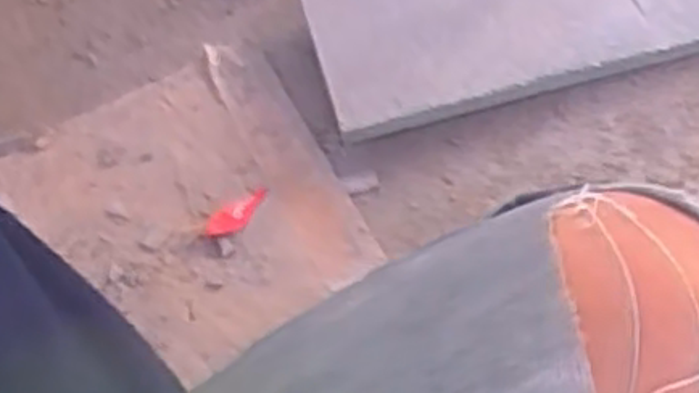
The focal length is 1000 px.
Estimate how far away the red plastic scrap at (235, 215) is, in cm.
90.2
